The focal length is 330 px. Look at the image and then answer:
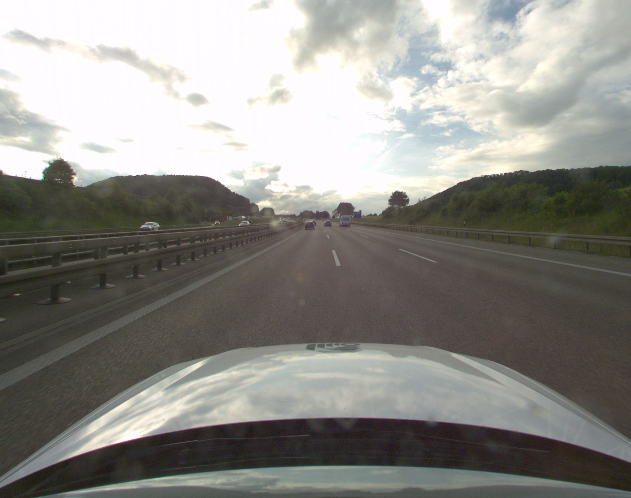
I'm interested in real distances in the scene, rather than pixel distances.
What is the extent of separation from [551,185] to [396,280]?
2948 cm

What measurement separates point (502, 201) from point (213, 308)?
33.7 m

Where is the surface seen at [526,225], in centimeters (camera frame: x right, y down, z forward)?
(1664, -184, 2521)

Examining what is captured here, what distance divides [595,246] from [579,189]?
39.0 ft

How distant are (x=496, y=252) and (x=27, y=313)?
15003 mm

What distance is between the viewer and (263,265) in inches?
452

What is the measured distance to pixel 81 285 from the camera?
7942 millimetres

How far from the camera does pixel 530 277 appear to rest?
26.4 ft

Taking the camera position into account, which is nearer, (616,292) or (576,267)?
(616,292)

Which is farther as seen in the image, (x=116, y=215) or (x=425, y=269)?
(x=116, y=215)

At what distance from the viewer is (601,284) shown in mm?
7028

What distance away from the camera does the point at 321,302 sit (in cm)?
619

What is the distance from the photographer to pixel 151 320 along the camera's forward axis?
531 centimetres

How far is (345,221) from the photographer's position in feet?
231

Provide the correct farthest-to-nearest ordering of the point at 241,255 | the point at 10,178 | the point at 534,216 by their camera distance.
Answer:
the point at 10,178 > the point at 534,216 > the point at 241,255

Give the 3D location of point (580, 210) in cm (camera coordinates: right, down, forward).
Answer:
(1868, -270, 2232)

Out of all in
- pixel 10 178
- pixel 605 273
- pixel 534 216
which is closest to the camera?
pixel 605 273

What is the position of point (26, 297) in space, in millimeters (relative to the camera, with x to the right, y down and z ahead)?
(-5564, 904, 6736)

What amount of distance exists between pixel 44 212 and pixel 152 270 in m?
42.9

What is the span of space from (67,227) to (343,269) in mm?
48245

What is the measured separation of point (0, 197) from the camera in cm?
3696

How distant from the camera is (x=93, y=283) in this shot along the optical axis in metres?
8.30

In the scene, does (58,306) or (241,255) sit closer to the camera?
(58,306)
